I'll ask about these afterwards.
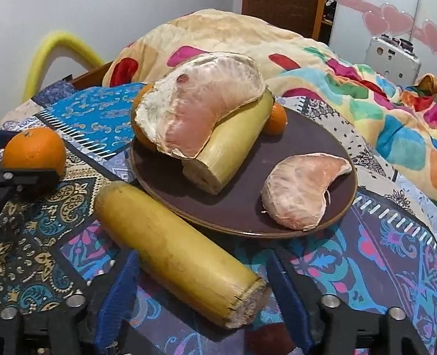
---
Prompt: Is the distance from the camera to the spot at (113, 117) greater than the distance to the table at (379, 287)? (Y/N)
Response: Y.

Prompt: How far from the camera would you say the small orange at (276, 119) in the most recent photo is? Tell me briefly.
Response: Roughly 22.8 cm.

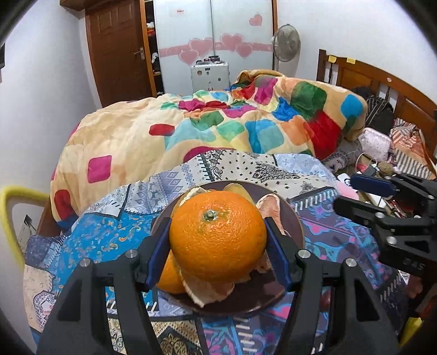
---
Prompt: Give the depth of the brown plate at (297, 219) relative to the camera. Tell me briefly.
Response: It's about 19.9 cm away.

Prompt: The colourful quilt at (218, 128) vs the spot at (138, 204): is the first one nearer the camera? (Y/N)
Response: N.

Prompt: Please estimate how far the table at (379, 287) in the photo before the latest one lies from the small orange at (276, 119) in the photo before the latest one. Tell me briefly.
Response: Just about 17.2 cm.

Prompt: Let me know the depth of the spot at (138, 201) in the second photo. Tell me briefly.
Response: It's roughly 36.8 cm from the lens.

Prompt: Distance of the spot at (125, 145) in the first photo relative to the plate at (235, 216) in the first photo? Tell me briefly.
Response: I'd say 13.3 cm.

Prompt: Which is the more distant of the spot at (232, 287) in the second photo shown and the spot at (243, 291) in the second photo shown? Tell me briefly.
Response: the spot at (243, 291) in the second photo shown

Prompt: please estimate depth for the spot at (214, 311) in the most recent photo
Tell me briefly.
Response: Looks like 12.8 cm.

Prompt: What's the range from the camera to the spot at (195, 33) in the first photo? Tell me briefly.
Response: 59.0 cm or so.

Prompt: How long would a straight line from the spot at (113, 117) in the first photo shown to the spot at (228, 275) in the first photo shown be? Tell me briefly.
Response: Looks like 23.2 cm.

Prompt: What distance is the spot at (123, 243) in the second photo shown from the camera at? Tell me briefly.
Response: Close to 20.7 cm.

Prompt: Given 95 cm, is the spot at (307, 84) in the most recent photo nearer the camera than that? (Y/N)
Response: Y.

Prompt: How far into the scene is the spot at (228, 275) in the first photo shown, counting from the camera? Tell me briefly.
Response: I'd estimate 10.2 cm.

